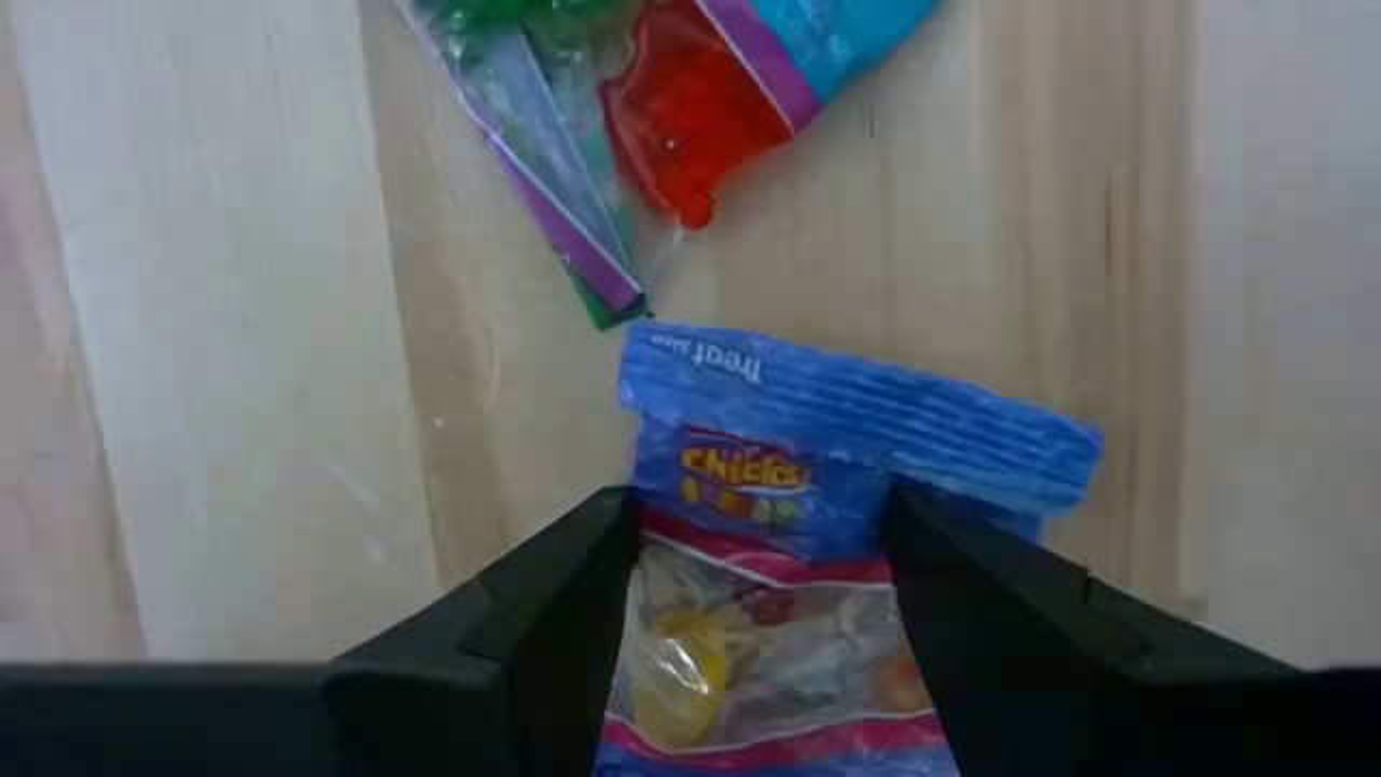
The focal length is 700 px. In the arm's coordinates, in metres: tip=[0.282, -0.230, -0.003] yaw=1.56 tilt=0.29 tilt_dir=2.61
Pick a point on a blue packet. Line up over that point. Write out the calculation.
Blue packet: at (788, 424)
Where the gripper would land: (761, 516)
Gap right in the image ≈ 0.001 m
Gap up in the image ≈ 0.017 m
Image right, in the arm's axes = (cos(yaw), sin(yaw)) = (cos(1.56), sin(1.56)) = (0.011, 1.000)
Image up, in the arm's axes = (-sin(yaw), cos(yaw)) = (-1.000, 0.011)
Move = gap right * image right + gap up * image up = 0.001 * (0.011, 1.000) + 0.017 * (-1.000, 0.011) = (-0.017, 0.001) m
Goal = tip + move = (0.282, -0.230) + (-0.017, 0.001) = (0.265, -0.229) m
Length of the move = sqrt((-0.017)^2 + 0.001^2) = 0.017 m
Lined up before the move (within 0.02 m)? 0.017 < 0.02, so yes
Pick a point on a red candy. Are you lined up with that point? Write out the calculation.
Red candy: at (693, 117)
Where the gripper would land: (761, 516)
Gap right in the image ≈ -0.013 m
Gap up in the image ≈ 0.057 m
Image right, in the arm's axes = (cos(yaw), sin(yaw)) = (cos(1.56), sin(1.56)) = (0.011, 1.000)
Image up, in the arm's axes = (-sin(yaw), cos(yaw)) = (-1.000, 0.011)
Move = gap right * image right + gap up * image up = -0.013 * (0.011, 1.000) + 0.057 * (-1.000, 0.011) = (-0.057, -0.012) m
Goal = tip + move = (0.282, -0.230) + (-0.057, -0.012) = (0.225, -0.242) m
Length of the move = sqrt((-0.057)^2 + (-0.012)^2) = 0.058 m
Lined up (within 0.02 m)? 0.058 >= 0.02, so no
